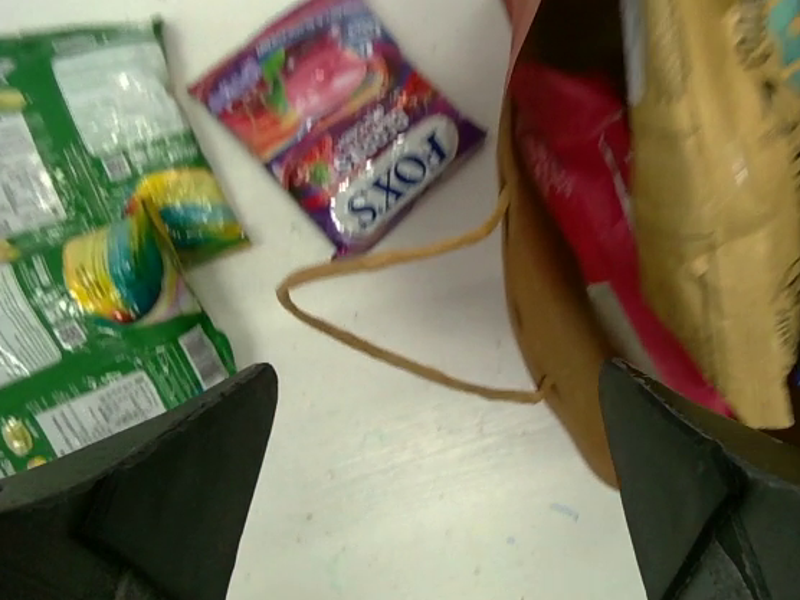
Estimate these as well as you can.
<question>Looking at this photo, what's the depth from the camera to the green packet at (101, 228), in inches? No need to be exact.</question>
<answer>12in</answer>
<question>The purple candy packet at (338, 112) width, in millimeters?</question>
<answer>142mm</answer>
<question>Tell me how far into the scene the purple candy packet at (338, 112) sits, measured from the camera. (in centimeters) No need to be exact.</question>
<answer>35cm</answer>
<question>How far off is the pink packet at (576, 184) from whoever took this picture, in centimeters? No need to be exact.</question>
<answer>25cm</answer>
